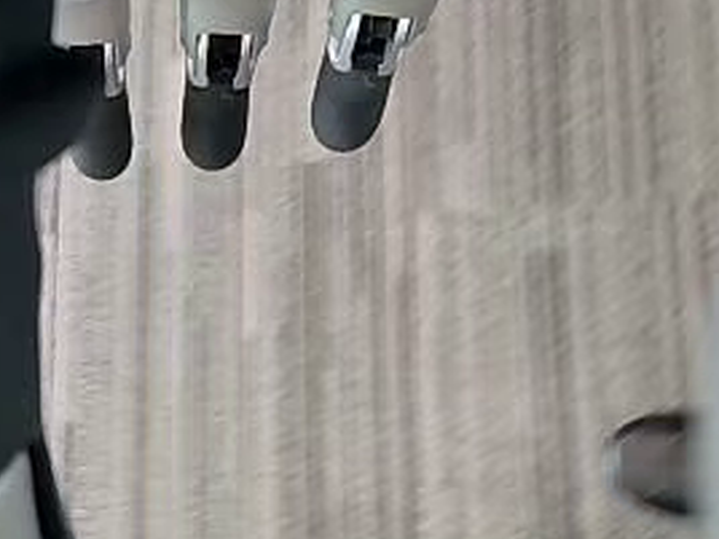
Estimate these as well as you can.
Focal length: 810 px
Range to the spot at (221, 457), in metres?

0.651

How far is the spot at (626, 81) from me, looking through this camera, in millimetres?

587

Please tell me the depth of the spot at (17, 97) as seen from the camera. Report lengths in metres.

0.058

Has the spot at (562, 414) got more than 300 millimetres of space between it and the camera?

Yes

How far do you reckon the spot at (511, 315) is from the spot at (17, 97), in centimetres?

55.5

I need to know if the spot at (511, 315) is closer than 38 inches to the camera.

Yes

